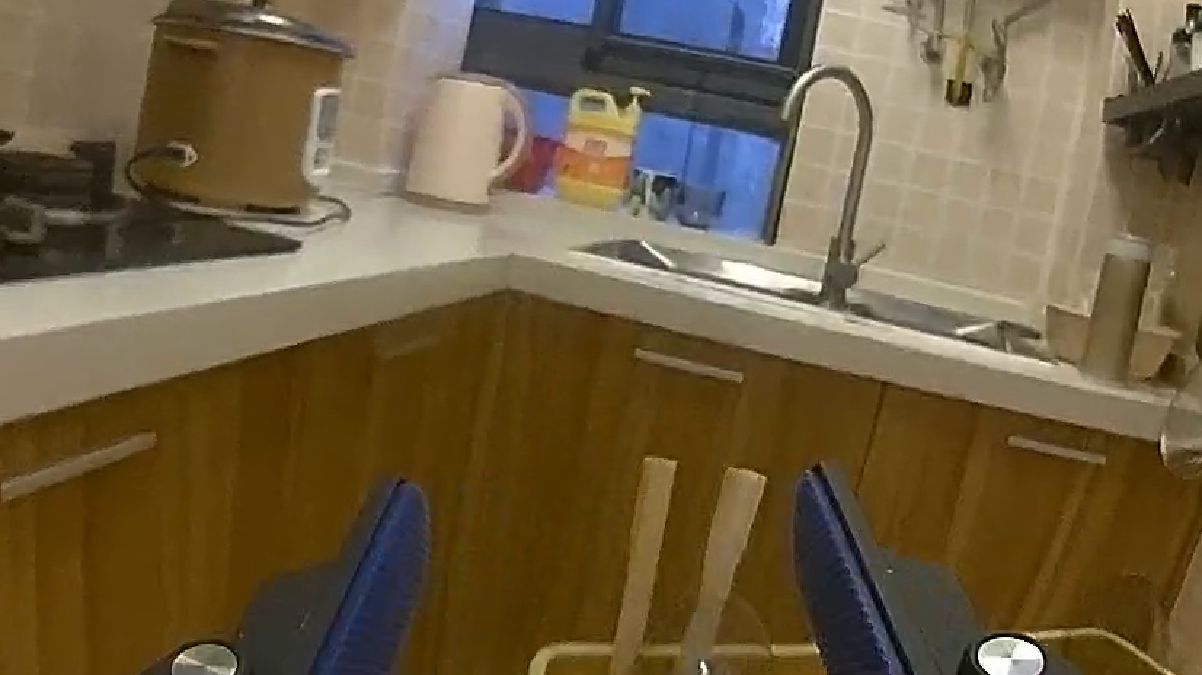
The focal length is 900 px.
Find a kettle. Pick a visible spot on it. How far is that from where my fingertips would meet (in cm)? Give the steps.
Where the fingertips would meet: pixel (616, 505), depth: about 13.1 cm
Kettle: pixel (459, 156), depth: about 155.2 cm
Forward = object depth - fingertip depth = 155.2 - 13.1 = 142.1 cm
Right of the fingertips: about -27.9 cm
Down from the fingertips: about -23.9 cm
Distance = sqrt(forward^2 + right^2 + down^2) = sqrt(142.1^2 + (-27.9)^2 + (-23.9)^2) = 146.8 cm
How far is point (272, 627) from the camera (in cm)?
8.2
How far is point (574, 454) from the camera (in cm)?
119.3
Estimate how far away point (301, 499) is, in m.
0.78
